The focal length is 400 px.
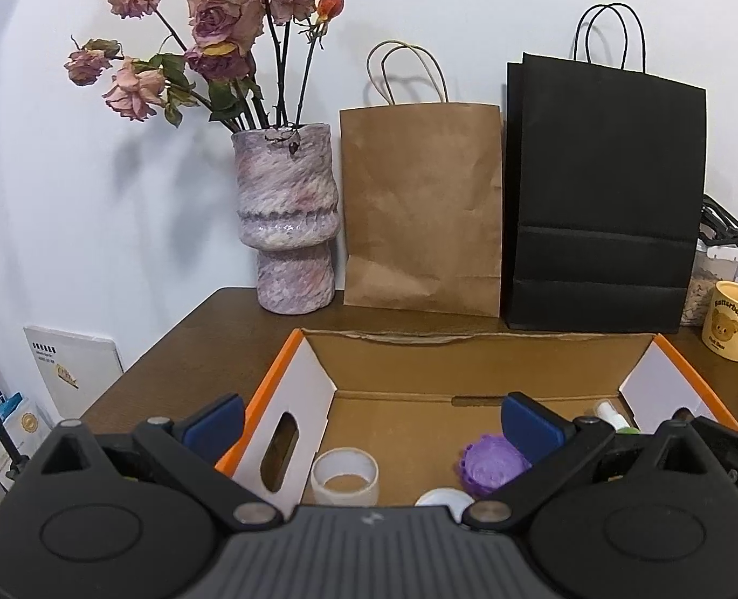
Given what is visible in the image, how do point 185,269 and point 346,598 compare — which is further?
point 185,269

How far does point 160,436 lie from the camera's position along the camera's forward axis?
0.083 metres

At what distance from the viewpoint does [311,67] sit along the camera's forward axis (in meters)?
0.499

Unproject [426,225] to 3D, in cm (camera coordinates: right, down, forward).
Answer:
(7.2, -9.2, 49.6)

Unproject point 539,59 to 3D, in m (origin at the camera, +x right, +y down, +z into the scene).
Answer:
(0.189, -0.268, 0.361)

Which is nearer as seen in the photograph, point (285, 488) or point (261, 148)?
point (285, 488)

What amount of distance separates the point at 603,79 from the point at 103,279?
0.933 metres

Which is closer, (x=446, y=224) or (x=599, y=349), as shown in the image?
(x=599, y=349)

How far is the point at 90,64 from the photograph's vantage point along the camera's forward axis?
37.8 centimetres

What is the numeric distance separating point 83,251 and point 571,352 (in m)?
0.891

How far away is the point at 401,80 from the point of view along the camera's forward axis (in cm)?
48.8

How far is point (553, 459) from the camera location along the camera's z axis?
0.075 m

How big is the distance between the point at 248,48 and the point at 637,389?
50.4 centimetres

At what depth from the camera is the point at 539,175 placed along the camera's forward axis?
408 millimetres

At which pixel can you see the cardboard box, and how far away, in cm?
(393, 412), 34.4 cm

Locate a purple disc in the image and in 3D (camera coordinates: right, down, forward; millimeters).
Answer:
[490, 468], at (84, 118, 253)

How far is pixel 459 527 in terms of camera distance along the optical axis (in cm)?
5.6

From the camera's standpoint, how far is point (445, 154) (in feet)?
1.527

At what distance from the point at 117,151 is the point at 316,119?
1.297 ft
